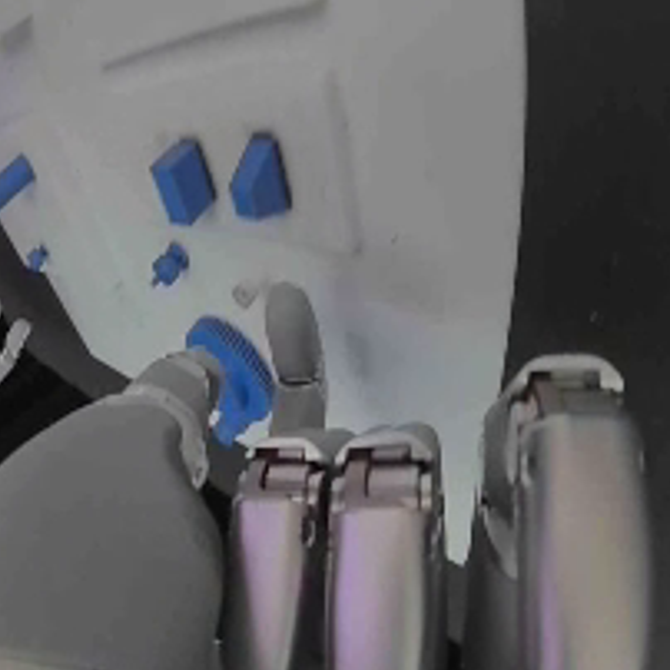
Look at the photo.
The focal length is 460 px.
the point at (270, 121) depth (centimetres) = 13.2
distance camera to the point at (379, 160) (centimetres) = 13.2
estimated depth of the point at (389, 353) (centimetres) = 17.8
